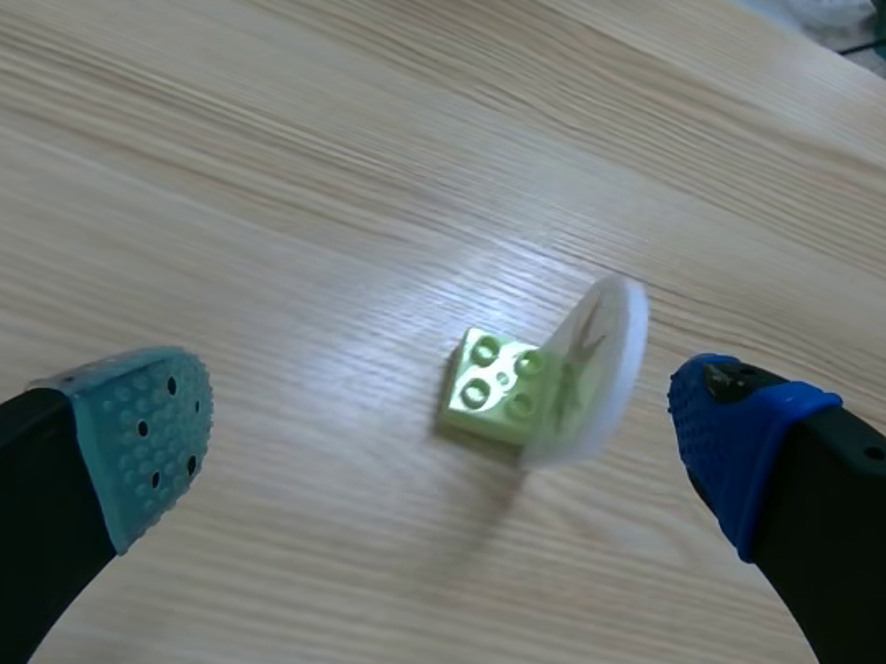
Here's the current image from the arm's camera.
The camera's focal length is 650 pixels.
Edge to edge, the small green block at (498, 373) spans 34 mm.
The picture puts the small green block at (498, 373) at a depth of 227 mm.
